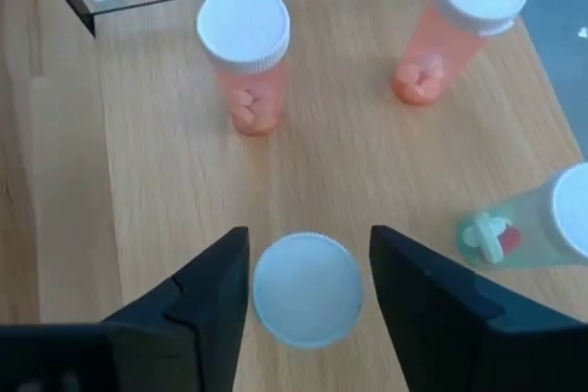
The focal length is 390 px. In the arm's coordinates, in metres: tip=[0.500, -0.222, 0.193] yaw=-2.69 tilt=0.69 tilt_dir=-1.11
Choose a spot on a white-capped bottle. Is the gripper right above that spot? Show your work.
White-capped bottle: pixel (306, 292)
Going straight down, the gripper lands at: (316, 241)
Gap right in the picture ~ -0.004 m
Gap up in the picture ~ -0.013 m
Picture right, in the arm's axes = (cos(yaw), sin(yaw)) = (cos(-2.69), sin(-2.69)) = (-0.900, -0.436)
Picture up, in the arm's axes = (-sin(yaw), cos(yaw)) = (0.436, -0.900)
Move = gap right * picture right + gap up * picture up = -0.004 * (-0.900, -0.436) + (-0.013) * (0.436, -0.900) = (-0.002, 0.013) m
Goal = tip + move = (0.500, -0.222) + (-0.002, 0.013) = (0.498, -0.209) m
Length of the move = sqrt((-0.002)**2 + 0.013**2) = 0.013 m
Lined up (within 0.02 m)? 0.013 < 0.02, so yes
